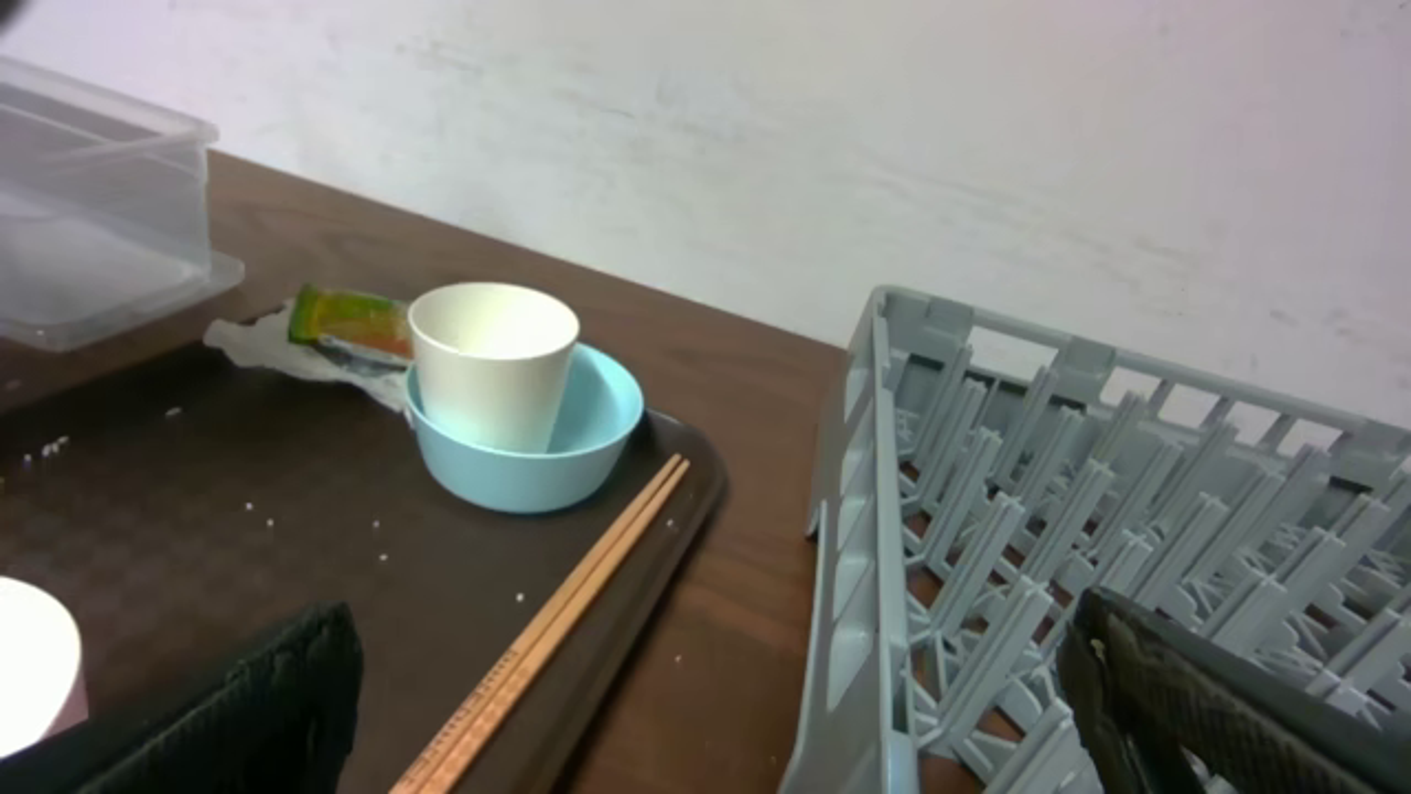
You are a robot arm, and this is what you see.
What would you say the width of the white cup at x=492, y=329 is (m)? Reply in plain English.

Width-wise, the white cup at x=492, y=329 comes in at 0.068 metres.

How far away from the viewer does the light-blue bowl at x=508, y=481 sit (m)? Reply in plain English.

Seen from the camera, the light-blue bowl at x=508, y=481 lies at a depth of 0.329 metres.

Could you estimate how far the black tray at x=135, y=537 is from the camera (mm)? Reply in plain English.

Looking through the camera, the black tray at x=135, y=537 is about 287 millimetres away.

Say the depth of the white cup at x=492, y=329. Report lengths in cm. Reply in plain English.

The white cup at x=492, y=329 sits 34.8 centimetres from the camera.

